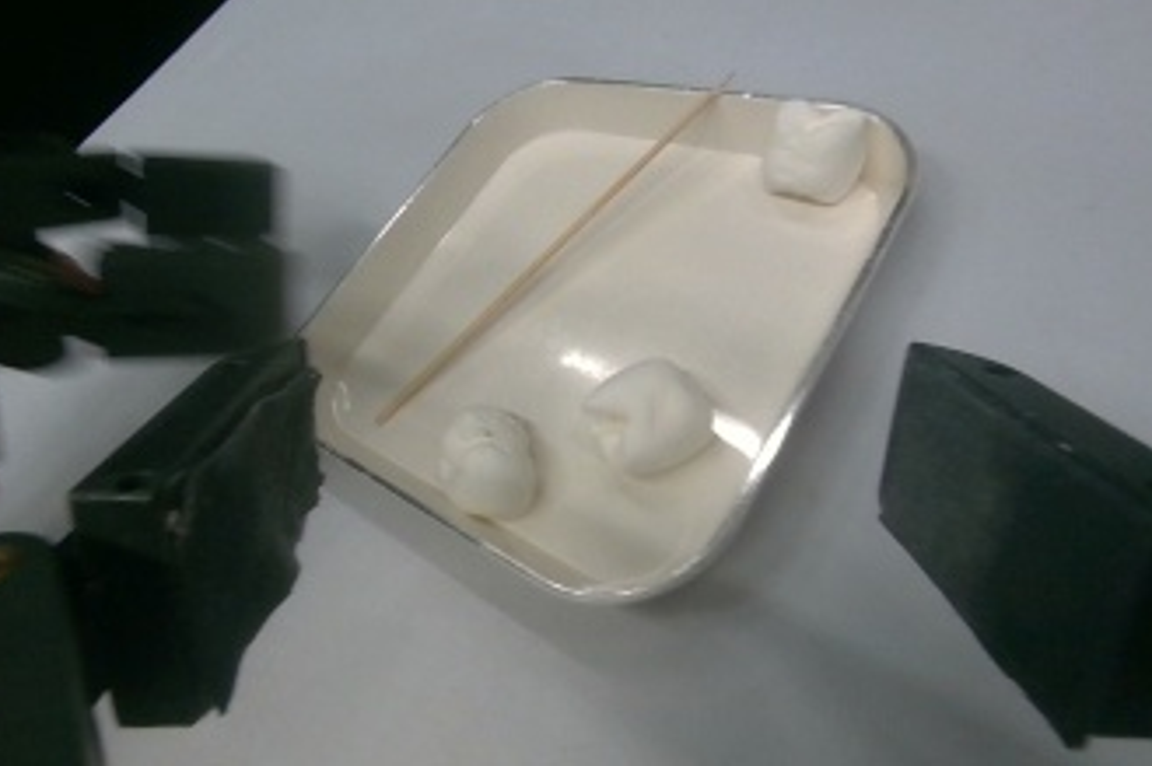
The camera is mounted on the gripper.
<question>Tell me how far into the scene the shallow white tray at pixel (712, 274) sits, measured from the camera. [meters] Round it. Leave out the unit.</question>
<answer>0.21</answer>
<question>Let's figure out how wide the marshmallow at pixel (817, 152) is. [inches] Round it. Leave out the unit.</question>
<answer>1</answer>
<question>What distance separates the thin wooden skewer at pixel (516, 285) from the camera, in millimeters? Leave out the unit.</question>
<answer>242</answer>
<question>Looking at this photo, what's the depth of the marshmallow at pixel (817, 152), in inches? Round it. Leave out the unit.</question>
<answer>8</answer>
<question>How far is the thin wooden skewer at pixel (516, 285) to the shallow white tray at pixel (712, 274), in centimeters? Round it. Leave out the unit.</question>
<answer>6</answer>
